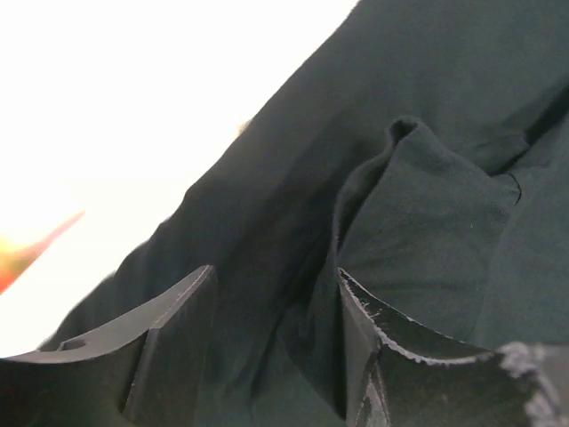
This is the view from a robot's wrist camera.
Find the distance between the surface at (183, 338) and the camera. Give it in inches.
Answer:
Around 4.1 in.
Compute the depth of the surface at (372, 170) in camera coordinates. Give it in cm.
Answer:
The camera is 16.3 cm from the surface at (372, 170).
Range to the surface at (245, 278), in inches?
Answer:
7.0 in, roughly.
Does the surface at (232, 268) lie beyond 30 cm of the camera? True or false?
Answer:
false
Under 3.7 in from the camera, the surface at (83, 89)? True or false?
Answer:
false
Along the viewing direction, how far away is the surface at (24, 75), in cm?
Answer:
The camera is 16.1 cm from the surface at (24, 75).
